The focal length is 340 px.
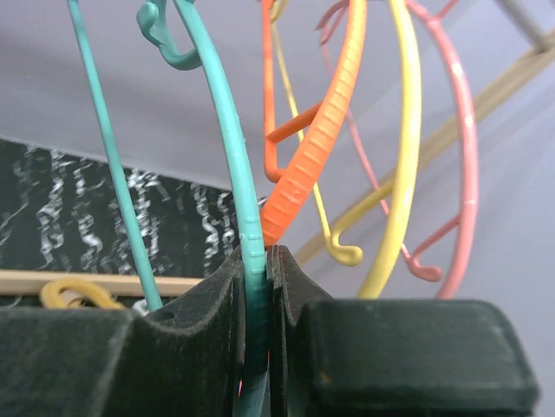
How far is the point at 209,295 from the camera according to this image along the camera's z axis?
0.09m

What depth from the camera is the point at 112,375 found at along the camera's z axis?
30 millimetres

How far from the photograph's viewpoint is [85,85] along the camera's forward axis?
1.745 ft

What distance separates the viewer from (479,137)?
447 mm

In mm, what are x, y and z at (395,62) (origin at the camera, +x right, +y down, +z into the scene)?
(207, -263, 596)

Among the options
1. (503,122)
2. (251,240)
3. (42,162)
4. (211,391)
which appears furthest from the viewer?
(42,162)

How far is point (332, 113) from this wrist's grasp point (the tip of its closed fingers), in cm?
6.4

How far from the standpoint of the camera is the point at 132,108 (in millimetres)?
582

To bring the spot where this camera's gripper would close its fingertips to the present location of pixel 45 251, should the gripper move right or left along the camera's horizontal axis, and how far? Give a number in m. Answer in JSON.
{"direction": "left", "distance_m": 0.336}

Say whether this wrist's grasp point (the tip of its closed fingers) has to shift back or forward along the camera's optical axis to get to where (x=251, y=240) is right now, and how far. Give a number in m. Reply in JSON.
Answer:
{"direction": "back", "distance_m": 0.032}

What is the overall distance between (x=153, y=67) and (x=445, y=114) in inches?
18.06

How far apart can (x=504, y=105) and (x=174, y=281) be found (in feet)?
1.77

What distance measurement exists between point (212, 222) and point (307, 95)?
0.32 metres

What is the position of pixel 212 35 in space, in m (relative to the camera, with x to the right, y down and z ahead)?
(-0.100, -0.268, 0.514)

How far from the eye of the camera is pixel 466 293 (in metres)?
0.43

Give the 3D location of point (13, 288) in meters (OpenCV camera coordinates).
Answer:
(-0.342, 0.099, 0.436)

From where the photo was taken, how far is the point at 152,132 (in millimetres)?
629

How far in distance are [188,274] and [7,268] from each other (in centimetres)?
26.1

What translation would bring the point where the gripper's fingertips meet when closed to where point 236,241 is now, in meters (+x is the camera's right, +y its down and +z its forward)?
(-0.080, 0.045, 0.573)

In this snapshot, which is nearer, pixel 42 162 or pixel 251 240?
pixel 251 240

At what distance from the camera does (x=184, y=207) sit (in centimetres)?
69.4

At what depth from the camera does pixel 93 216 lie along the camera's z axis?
57.1 centimetres

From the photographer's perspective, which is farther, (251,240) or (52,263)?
(52,263)

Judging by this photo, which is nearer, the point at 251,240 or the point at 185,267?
the point at 251,240

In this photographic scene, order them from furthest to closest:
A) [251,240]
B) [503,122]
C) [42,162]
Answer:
[42,162], [503,122], [251,240]

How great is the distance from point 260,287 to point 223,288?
0.086 ft

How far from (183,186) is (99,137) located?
18.4 cm
